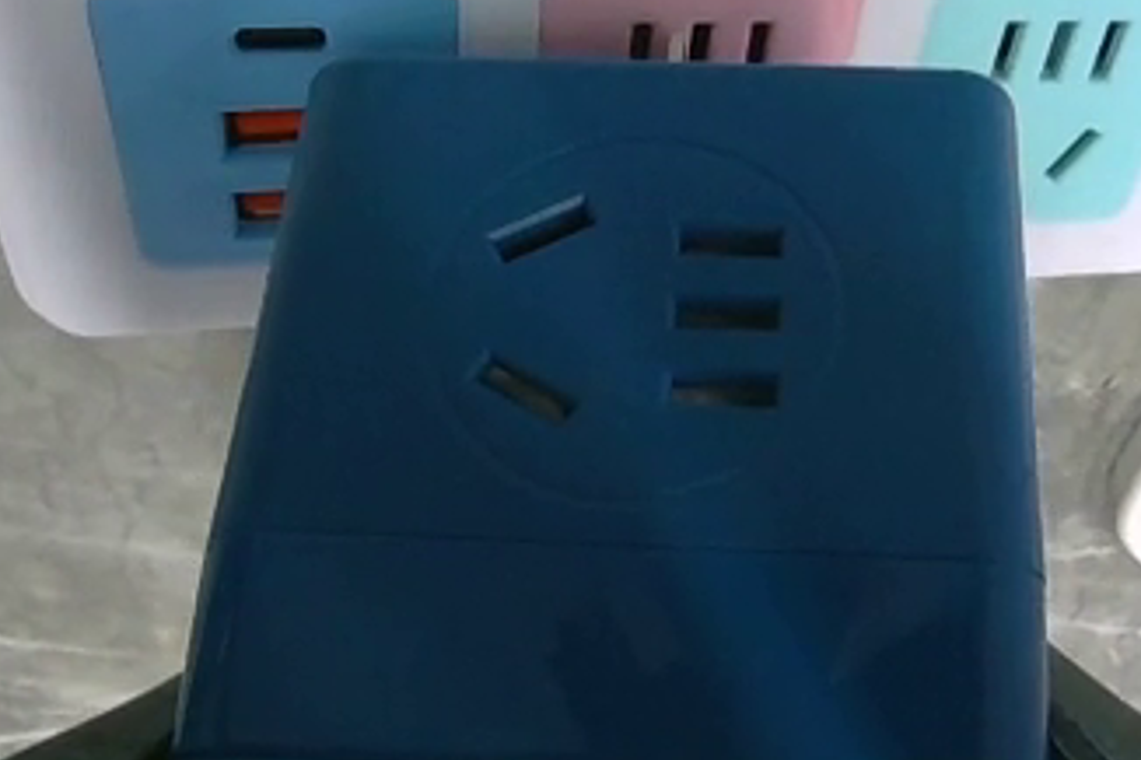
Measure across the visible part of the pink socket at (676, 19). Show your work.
Real size ≈ 3.2 cm
Endpoints: (540, 19), (859, 19)
Apparent size = 859 - 540 = 319 px
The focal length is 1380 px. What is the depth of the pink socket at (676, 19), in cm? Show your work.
Distance = focal length × real size / apparent size = 1380 × 3.2 / 319 = 13.8 cm
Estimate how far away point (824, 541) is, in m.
0.096
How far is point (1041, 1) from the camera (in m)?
0.143
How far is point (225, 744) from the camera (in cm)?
9.0
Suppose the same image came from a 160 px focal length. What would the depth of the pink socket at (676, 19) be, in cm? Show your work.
Distance = focal length × real size / apparent size = 160 × 3.2 / 319 = 1.6 cm
